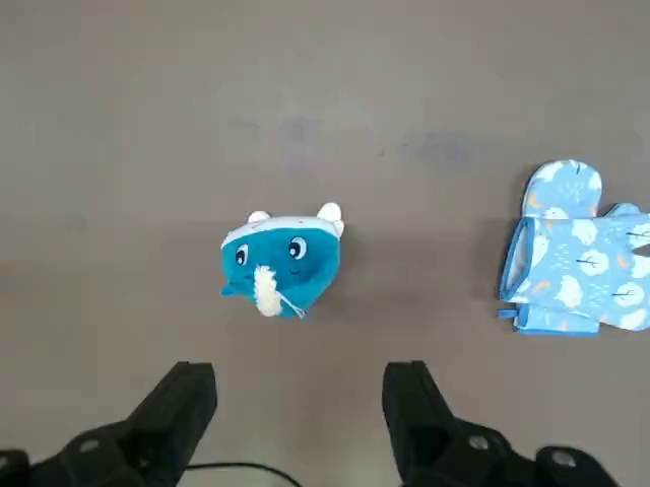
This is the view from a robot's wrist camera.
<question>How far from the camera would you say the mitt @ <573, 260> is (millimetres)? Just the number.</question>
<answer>559</answer>
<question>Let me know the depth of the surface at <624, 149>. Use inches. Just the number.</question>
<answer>22.2</answer>
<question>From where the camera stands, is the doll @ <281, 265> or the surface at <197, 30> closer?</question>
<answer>doll @ <281, 265></answer>
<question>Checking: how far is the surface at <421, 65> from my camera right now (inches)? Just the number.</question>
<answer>21.4</answer>
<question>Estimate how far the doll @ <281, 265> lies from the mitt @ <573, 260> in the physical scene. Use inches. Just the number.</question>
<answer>16.8</answer>
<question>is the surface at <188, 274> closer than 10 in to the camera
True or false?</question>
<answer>False.</answer>
